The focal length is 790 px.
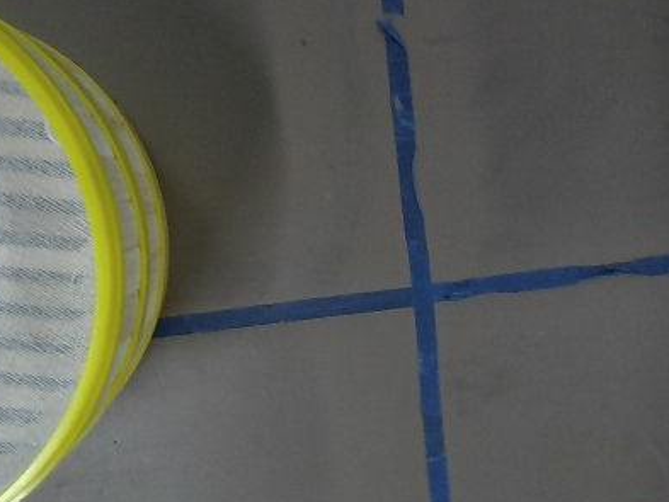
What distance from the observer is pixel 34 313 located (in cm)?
29.6

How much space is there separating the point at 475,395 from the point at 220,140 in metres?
0.178

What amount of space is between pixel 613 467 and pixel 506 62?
8.18 inches

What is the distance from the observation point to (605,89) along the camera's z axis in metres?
0.386

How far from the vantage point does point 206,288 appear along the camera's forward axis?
0.386 m

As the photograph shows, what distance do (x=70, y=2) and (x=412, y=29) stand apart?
16.1 centimetres

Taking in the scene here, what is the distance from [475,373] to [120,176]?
203 mm

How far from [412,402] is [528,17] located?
0.192 metres

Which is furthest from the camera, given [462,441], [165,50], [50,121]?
[462,441]

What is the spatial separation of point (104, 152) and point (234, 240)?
0.110 metres

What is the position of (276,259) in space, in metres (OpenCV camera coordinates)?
(-0.028, 0.004, 0.386)

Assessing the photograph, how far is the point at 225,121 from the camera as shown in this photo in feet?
1.244

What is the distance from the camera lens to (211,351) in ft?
1.276

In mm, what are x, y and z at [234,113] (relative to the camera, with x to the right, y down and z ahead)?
(-48, -66, 379)

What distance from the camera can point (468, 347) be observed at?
0.395 m

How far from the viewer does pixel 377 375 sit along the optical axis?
1.294 feet

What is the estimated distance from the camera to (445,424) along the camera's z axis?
398mm

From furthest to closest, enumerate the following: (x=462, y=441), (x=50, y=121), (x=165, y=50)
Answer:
(x=462, y=441)
(x=165, y=50)
(x=50, y=121)

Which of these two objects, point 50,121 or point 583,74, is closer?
point 50,121

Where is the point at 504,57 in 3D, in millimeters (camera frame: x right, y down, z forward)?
(79, -91, 383)

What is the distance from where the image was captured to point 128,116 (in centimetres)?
37.6

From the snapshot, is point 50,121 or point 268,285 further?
point 268,285
